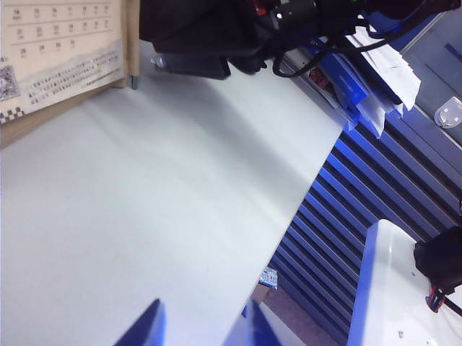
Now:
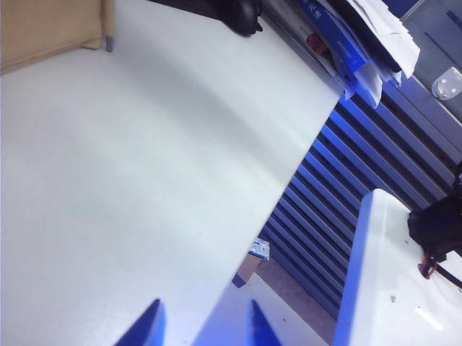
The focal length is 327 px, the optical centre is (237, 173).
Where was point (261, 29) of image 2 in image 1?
[265, 66]
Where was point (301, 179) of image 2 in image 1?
[309, 208]
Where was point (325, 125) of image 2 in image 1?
[331, 153]
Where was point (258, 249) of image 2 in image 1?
[266, 277]
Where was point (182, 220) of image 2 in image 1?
[191, 253]
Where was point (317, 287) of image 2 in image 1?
[327, 318]
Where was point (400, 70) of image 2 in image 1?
[401, 102]
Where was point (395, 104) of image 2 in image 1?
[399, 133]
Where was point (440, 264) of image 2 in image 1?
[448, 297]
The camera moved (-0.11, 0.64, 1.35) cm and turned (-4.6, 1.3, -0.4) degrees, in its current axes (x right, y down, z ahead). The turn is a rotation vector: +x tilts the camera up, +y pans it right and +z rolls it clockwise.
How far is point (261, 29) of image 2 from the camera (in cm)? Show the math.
Match in image 1: (265, 66)
Lens distortion: small
Without the rotation = (265, 66) rotated by (4.6, -1.3, 0.4) degrees = (259, 36)
Shift in y = 36 - 29 = 7 px, too small to triangulate
Depth by eye ≈ 52.9 cm
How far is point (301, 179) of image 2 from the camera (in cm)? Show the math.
Match in image 1: (309, 208)
Lens distortion: small
Without the rotation = (309, 208) rotated by (4.6, -1.3, 0.4) degrees = (301, 182)
Shift in y = 182 - 179 = 3 px, too small to triangulate
Depth by eye ≈ 103.9 cm
